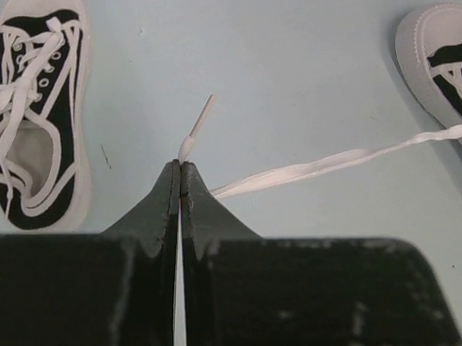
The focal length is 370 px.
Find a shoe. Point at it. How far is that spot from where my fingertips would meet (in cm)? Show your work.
Where the fingertips would meet: at (179, 167), depth ≈ 14.9 cm
Shoe: at (438, 37), depth ≈ 34.3 cm
Ahead = object depth − fingertip depth = 34.3 − 14.9 = 19.4 cm
Right of the fingertips ≈ 24.2 cm
Down from the fingertips ≈ -10.0 cm
Distance = √(ahead² + right² + down²) = √(19.4² + 24.2² + (-10.0)²) = 32.6 cm
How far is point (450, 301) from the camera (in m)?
0.34
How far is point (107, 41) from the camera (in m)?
0.38
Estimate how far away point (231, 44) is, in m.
0.38
